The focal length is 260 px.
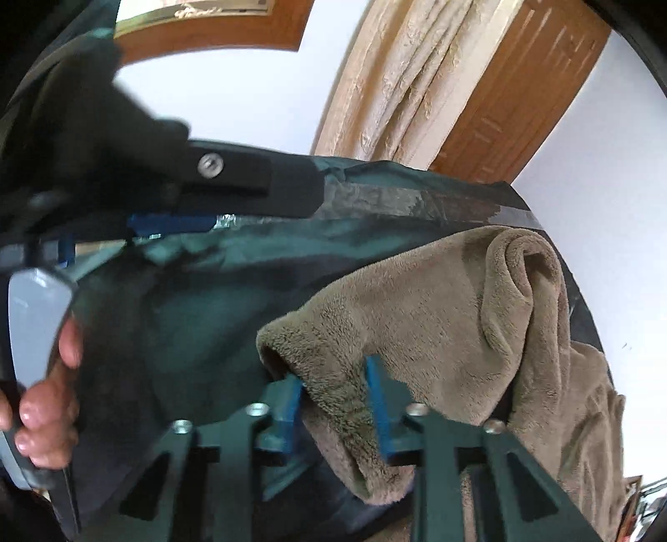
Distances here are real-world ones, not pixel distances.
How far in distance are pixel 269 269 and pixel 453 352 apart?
0.419 feet

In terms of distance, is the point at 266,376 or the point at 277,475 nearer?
the point at 277,475

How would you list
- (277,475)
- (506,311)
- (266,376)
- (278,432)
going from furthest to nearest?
(506,311)
(266,376)
(277,475)
(278,432)

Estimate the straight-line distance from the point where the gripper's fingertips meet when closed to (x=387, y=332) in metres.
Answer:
0.03

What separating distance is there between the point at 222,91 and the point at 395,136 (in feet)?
1.90

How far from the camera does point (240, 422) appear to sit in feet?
0.24

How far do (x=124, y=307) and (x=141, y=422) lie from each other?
69 millimetres

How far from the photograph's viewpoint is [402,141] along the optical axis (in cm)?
70.2

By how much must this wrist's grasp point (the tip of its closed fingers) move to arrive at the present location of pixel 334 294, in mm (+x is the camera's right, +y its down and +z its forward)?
(-3, -36, 2)

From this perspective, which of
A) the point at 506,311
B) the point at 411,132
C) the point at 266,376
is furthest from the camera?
the point at 411,132

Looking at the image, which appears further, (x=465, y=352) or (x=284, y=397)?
(x=465, y=352)

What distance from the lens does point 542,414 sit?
11.2 centimetres

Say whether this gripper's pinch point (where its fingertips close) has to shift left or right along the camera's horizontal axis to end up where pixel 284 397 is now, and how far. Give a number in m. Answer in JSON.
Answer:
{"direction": "left", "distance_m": 0.021}

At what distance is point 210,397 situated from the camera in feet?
0.37

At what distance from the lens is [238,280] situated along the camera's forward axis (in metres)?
0.15

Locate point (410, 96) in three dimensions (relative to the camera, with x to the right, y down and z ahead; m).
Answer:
(0.213, -0.572, 0.565)

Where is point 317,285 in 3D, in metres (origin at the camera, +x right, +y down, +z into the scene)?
(-0.013, -0.004, 0.161)

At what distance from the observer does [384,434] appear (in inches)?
2.81

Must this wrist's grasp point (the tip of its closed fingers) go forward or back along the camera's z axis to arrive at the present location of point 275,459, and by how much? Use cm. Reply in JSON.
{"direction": "back", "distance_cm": 6.4}

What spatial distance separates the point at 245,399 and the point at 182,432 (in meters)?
0.05

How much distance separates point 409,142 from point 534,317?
0.72 m

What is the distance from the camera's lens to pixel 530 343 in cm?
14.6

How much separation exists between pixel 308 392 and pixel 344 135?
773mm

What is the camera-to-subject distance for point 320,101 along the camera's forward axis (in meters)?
0.66

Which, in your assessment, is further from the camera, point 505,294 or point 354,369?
point 505,294

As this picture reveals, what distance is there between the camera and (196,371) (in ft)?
0.38

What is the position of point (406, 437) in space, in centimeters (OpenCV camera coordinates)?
(2.2, 4.6, 6.9)
